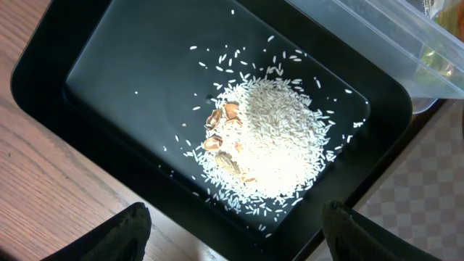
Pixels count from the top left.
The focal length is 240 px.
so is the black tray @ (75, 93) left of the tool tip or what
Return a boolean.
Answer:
True
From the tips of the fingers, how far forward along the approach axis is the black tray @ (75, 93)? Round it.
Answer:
15 centimeters.
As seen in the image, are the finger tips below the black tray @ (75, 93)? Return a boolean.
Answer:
True.
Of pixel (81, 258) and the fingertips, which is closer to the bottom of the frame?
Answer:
Pixel (81, 258).
